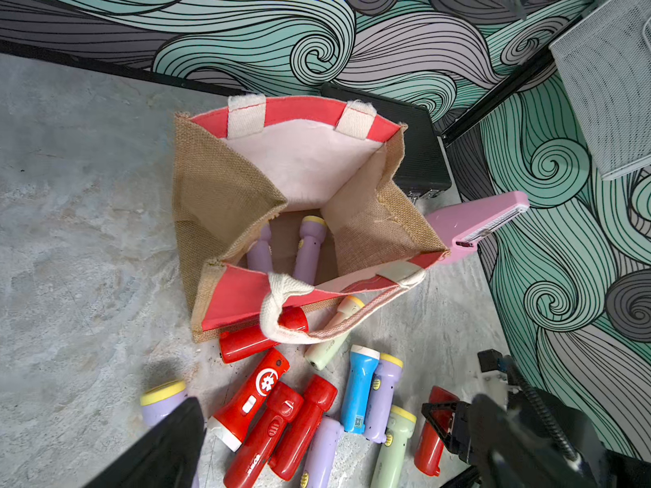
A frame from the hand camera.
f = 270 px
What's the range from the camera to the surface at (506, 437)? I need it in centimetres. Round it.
It's about 7 centimetres away.
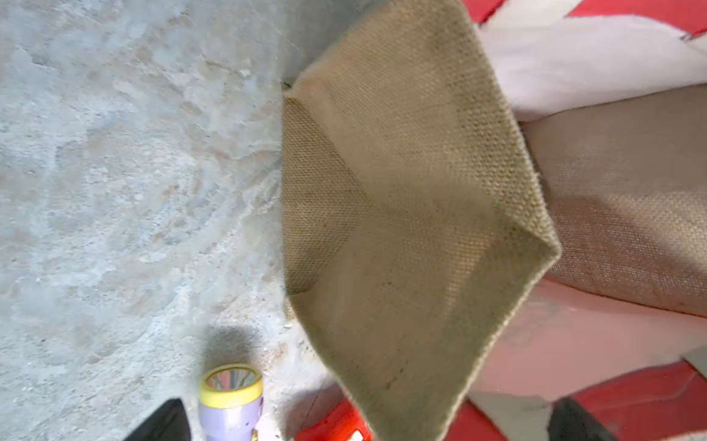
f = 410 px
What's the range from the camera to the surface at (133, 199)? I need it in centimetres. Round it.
It's about 31 centimetres away.
